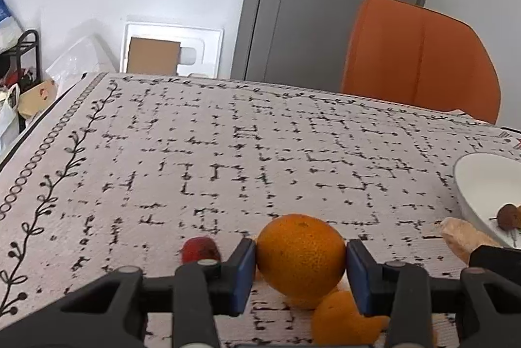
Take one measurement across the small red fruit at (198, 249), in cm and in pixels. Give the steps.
Real size ~ 2.2 cm
Edges: (180, 251), (218, 248)
Apparent size = sqrt((218 - 180)**2 + (251 - 248)**2) = 38 px
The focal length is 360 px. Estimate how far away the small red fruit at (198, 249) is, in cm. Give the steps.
Depth = focal length * real size / apparent size = 360 * 2.2 / 38 = 20.8 cm
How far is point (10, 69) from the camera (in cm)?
124.7
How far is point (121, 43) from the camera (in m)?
1.466
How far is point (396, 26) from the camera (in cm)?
76.8
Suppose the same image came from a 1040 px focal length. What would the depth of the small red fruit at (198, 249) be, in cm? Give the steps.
Depth = focal length * real size / apparent size = 1040 * 2.2 / 38 = 60.2 cm
